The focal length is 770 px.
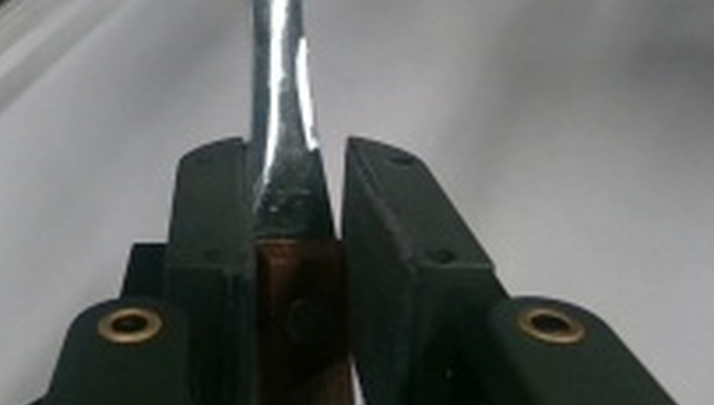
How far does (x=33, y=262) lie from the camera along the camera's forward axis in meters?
0.176

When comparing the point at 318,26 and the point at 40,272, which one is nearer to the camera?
the point at 40,272

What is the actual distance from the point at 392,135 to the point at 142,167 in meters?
0.070

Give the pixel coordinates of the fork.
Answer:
(276,12)

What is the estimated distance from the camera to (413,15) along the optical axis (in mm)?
253

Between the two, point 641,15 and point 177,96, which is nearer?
point 177,96

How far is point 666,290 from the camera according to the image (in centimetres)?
20.6

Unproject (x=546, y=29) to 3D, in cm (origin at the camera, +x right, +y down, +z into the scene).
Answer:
(6.0, -5.6, 25.9)

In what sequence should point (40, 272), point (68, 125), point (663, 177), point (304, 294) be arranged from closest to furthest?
point (304, 294) → point (40, 272) → point (68, 125) → point (663, 177)

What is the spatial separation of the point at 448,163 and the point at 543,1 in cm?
8.4

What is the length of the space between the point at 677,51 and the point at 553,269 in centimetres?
10.3

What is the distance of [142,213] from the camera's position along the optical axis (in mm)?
190

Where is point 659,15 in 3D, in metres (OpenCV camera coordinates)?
(0.099, -0.063, 0.271)

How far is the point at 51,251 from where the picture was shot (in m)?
0.178

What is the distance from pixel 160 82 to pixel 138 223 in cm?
5.0

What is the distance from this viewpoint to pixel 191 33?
0.757 ft

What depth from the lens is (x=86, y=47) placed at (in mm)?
220

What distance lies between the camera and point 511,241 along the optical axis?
206mm
